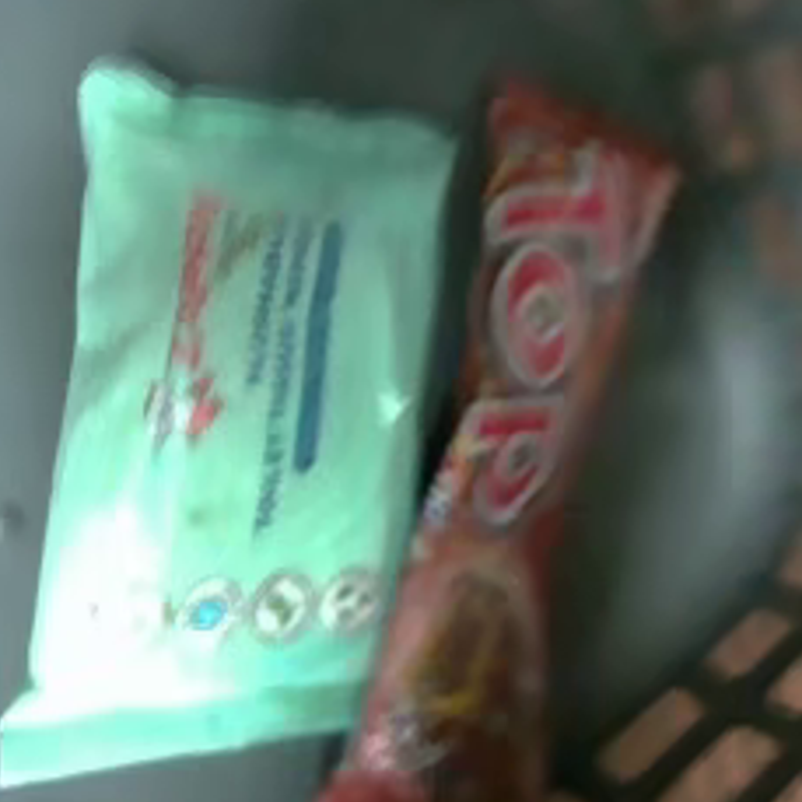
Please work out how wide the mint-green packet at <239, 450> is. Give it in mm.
roughly 71 millimetres
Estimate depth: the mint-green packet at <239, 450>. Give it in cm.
roughly 22.0 centimetres
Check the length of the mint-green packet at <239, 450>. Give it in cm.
roughly 12.8 centimetres
